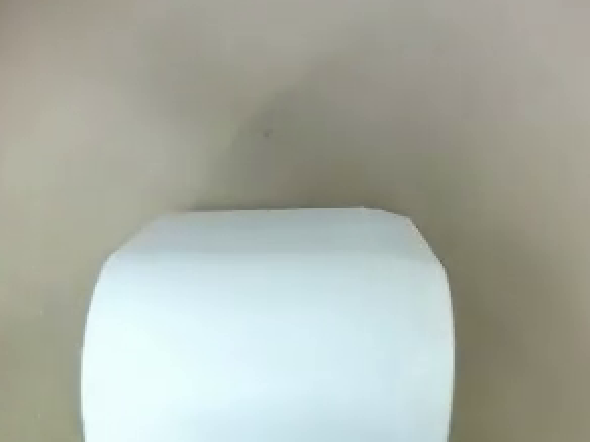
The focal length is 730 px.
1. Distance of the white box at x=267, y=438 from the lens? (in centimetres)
8.4
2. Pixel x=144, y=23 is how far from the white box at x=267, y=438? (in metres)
0.096
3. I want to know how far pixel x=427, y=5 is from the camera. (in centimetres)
14.4
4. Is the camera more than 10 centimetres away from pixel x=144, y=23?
yes
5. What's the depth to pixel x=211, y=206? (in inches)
6.0
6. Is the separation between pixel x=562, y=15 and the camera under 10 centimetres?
no
